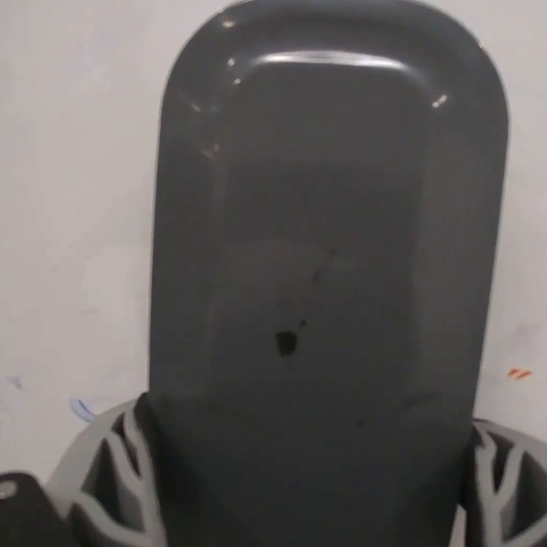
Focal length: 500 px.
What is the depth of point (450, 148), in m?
0.080
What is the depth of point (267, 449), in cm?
9.4
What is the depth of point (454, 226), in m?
0.084
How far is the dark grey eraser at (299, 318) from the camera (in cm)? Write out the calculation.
Actual span ≈ 6.3 cm
Opposite edges: (150, 307), (484, 333)
Span in the image = √((484 − 150)² + (333 − 307)²) = 335 px
Depth = focal length × actual span / span in the image = 500 × 6.3 / 335 = 9.4 cm
